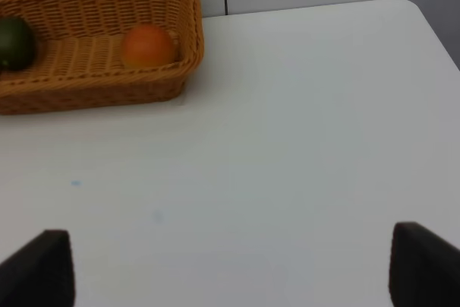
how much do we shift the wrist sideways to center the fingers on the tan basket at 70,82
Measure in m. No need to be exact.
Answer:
Left: 0.16 m.
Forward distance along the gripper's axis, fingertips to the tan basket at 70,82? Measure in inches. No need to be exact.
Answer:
15 in.
